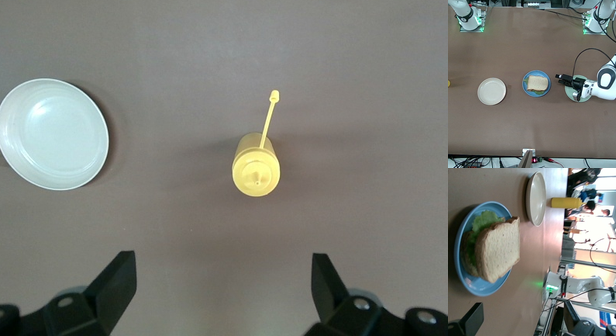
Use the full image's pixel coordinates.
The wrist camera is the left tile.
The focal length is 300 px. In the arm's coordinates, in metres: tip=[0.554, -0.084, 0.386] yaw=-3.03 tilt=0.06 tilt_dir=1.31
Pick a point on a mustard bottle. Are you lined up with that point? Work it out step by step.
Mustard bottle: at (256, 169)
Going straight down, the gripper lands at: (239, 167)
Error right in the picture ≈ 0.021 m
Error up in the picture ≈ -0.002 m
Picture right, in the arm's axes = (cos(yaw), sin(yaw)) = (cos(-3.03), sin(-3.03)) = (-0.994, -0.111)
Picture up, in the arm's axes = (-sin(yaw), cos(yaw)) = (0.111, -0.994)
Move = error right × picture right + error up × picture up = 0.021 × (-0.994, -0.111) + (-0.002) × (0.111, -0.994) = (-0.021, 0.000) m
Target = tip + move = (0.554, -0.084) + (-0.021, 0.000) = (0.533, -0.084) m
Distance to move = √((-0.021)² + 0.000²) = 0.021 m
Lined up (within 0.02 m)? 0.021 ≥ 0.02, so no
